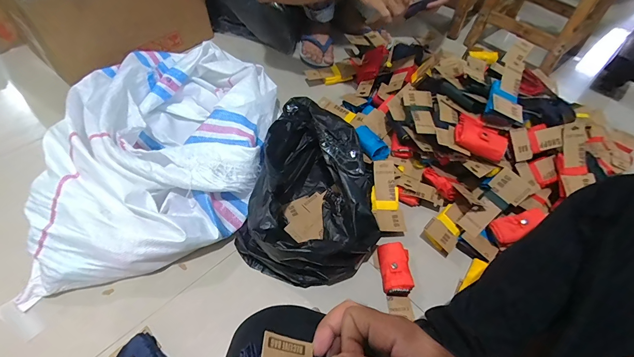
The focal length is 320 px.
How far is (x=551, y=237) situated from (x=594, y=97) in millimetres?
952

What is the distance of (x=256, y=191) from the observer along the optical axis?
1.977 feet

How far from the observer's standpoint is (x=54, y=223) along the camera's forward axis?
22.68 inches

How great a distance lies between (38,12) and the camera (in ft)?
2.414

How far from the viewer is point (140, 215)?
0.595 metres

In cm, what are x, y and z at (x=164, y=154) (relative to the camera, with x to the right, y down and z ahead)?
(-29.8, -4.7, 62.0)

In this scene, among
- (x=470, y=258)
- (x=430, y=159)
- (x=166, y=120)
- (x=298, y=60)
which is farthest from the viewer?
(x=298, y=60)

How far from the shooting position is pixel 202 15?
42.00 inches

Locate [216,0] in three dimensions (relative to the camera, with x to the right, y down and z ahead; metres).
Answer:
(-0.334, -0.591, 1.054)

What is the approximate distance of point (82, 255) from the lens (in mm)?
563

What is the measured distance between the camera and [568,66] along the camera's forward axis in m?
1.120

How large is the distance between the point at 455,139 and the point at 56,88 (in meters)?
1.098

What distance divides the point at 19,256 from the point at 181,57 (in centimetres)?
57.9

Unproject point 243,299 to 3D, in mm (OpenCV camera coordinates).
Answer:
(-141, 231, 605)

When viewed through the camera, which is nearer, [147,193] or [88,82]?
[147,193]

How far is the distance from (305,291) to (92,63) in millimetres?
836

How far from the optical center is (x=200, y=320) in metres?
0.582

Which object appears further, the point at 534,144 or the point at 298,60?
the point at 298,60

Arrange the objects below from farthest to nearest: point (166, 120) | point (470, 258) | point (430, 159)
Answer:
point (166, 120)
point (430, 159)
point (470, 258)

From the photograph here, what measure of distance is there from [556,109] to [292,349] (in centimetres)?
83.9

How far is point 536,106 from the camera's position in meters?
0.741

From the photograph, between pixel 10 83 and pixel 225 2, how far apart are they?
2.222 ft

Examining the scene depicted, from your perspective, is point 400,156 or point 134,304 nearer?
point 134,304
